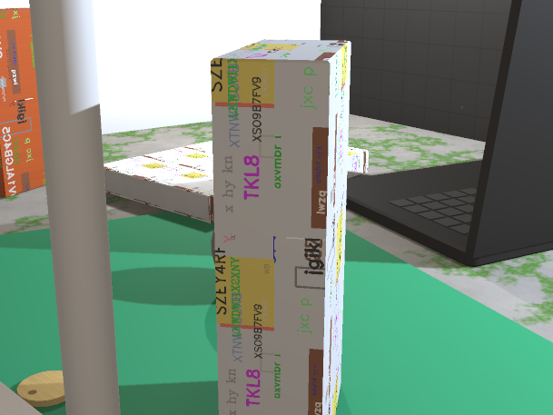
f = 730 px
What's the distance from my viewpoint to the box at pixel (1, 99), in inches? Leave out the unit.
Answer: 25
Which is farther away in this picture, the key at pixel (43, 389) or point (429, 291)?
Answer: point (429, 291)
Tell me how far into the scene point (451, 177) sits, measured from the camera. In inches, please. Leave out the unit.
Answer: 27
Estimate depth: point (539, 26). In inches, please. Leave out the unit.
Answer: 17
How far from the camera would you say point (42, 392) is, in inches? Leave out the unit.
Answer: 13
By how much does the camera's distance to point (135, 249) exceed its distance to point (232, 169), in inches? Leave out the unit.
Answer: 11
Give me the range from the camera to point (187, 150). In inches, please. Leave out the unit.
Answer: 29
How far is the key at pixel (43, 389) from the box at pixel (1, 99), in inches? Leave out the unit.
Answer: 15
